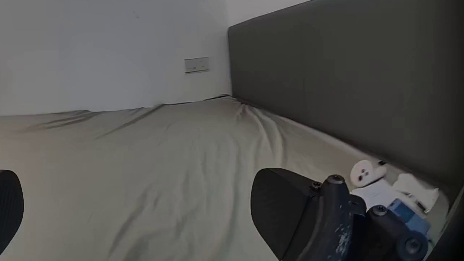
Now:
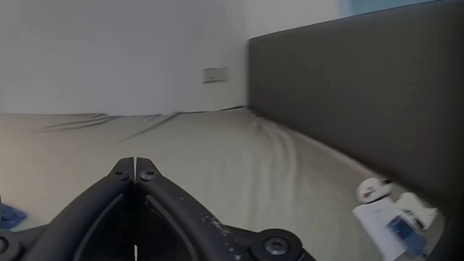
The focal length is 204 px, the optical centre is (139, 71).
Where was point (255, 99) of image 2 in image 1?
[238, 86]
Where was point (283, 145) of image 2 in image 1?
[269, 131]
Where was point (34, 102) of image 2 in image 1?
[17, 104]
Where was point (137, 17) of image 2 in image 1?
[114, 11]
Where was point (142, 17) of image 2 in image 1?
[119, 11]
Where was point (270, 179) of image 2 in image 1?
[254, 167]
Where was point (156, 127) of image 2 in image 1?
[139, 121]
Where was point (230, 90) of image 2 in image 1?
[213, 79]
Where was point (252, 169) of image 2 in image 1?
[235, 157]
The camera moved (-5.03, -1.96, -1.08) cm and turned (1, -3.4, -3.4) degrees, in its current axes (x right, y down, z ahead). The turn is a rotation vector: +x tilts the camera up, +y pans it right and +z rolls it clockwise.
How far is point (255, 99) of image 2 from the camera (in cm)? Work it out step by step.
In image 1: (238, 86)
Lens distortion: too large to triangulate
Depth by eye ≈ 122.2 cm
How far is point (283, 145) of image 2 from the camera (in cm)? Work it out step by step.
In image 1: (269, 131)
Lens distortion: too large to triangulate
Depth by eye ≈ 68.8 cm
